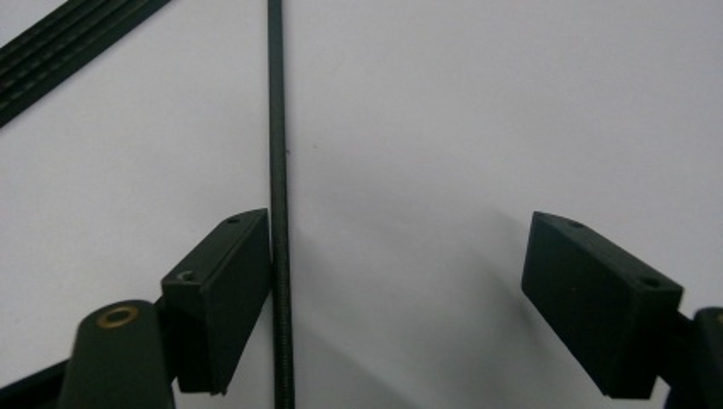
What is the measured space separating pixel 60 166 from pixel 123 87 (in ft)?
0.11

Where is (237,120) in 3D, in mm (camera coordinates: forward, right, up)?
(128, -43, 29)

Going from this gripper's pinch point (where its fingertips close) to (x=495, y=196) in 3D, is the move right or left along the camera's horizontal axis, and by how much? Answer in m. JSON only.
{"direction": "right", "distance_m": 0.036}

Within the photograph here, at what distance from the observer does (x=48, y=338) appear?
3.92 inches

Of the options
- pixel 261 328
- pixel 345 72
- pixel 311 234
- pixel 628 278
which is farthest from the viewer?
pixel 345 72

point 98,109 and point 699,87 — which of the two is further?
point 699,87

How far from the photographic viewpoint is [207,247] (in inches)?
2.84

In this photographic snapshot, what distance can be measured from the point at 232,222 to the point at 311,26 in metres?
0.10

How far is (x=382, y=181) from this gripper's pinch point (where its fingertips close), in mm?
18

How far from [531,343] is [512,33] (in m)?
0.12

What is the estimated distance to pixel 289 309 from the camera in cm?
10.5

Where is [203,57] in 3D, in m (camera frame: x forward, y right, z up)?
(0.138, -0.059, 0.055)

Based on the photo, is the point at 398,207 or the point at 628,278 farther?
the point at 398,207

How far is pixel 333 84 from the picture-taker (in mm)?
137

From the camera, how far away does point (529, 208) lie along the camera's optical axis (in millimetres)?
124

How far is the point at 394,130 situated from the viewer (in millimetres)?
131

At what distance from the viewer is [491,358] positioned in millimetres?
106

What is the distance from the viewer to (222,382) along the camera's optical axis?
65 millimetres

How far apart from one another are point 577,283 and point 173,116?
0.423 feet

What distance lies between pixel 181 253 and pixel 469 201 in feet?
0.30

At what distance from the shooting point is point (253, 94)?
0.13m

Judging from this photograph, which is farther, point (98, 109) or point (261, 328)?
point (98, 109)

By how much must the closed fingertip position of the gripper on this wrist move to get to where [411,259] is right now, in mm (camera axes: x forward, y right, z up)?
(2, 7, -11)

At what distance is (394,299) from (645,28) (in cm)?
16.1

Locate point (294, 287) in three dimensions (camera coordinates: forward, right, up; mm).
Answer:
(109, -20, -24)

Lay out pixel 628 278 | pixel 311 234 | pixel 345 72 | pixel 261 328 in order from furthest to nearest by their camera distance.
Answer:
pixel 345 72 > pixel 311 234 > pixel 261 328 > pixel 628 278

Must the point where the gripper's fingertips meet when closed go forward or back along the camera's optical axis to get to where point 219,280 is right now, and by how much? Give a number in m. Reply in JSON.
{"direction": "back", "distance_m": 0.048}
